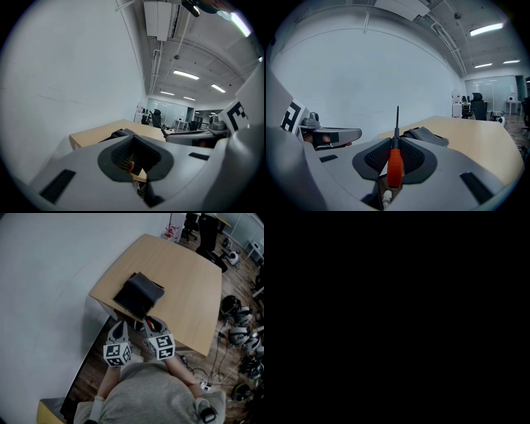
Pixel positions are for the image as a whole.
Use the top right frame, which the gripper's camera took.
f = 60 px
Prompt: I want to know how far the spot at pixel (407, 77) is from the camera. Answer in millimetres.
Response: ~732 millimetres

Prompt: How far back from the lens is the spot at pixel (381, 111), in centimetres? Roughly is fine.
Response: ~58 centimetres

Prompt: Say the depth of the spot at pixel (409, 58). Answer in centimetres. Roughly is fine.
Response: ~76 centimetres

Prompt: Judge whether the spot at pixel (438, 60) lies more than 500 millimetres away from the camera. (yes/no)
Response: yes

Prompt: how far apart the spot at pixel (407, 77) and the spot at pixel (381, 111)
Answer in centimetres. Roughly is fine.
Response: ~51 centimetres

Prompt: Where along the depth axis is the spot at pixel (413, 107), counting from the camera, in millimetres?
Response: ~761 millimetres

